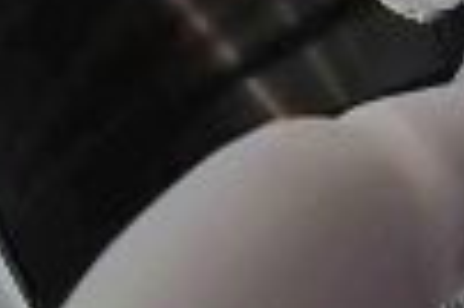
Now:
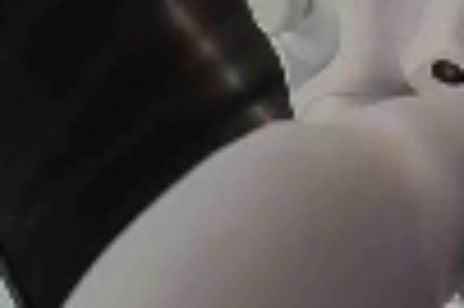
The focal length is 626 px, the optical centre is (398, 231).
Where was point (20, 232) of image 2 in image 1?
[18, 210]
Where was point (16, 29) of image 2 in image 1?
[12, 9]
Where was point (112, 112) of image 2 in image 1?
[110, 89]
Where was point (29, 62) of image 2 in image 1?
[26, 41]
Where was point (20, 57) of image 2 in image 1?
[17, 36]
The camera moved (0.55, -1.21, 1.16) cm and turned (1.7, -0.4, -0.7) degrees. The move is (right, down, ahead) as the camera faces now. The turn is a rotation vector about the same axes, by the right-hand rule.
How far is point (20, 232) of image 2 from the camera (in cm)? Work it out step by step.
Same point in image 1: (18, 210)
Lens distortion: too large to triangulate
Depth by eye: about 142.2 cm
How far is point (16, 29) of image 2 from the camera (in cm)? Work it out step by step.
Same point in image 1: (12, 9)
Lens distortion: too large to triangulate
Depth by eye: about 125.8 cm
